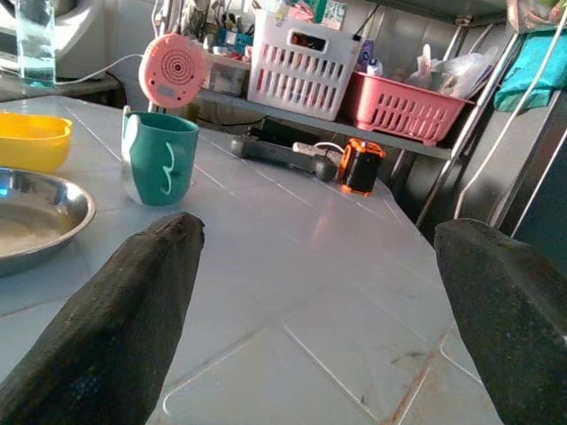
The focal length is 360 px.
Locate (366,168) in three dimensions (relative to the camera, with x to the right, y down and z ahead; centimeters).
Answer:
(15.6, -7.1, 65.5)

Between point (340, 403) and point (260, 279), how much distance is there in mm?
134

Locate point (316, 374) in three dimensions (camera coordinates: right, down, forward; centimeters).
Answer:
(2.4, 11.5, 24.3)

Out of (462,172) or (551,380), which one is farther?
(462,172)

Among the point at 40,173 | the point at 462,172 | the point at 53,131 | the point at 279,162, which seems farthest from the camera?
the point at 462,172

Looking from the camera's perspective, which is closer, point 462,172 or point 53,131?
point 53,131

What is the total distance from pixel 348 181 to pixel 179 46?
0.454 m

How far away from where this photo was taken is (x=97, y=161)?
0.496 meters

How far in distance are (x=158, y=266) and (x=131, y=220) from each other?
327 millimetres

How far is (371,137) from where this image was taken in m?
0.850

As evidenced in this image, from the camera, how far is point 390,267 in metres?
0.420

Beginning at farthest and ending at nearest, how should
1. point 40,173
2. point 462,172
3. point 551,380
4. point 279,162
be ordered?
point 462,172, point 279,162, point 40,173, point 551,380

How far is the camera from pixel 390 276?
40.2 centimetres

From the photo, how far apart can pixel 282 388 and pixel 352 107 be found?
75.7cm

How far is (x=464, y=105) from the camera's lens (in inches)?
33.89

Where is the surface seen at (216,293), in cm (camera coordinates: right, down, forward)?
(-5.4, 7.2, 29.8)

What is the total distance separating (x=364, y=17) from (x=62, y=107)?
0.876 metres

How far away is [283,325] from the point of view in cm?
28.0

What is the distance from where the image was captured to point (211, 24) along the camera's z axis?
0.970 metres

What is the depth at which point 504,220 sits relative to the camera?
73.2 centimetres

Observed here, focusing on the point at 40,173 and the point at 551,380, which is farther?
the point at 40,173

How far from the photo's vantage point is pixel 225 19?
1.005m

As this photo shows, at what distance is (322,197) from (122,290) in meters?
0.542
